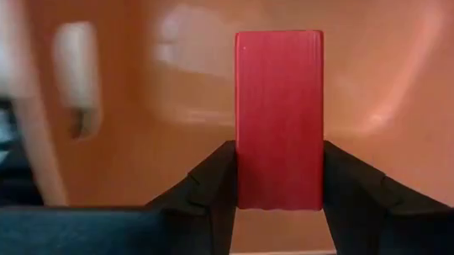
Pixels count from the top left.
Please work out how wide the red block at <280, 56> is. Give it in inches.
about 1.0in

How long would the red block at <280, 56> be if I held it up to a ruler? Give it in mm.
about 55mm

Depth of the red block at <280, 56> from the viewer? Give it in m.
about 0.084m

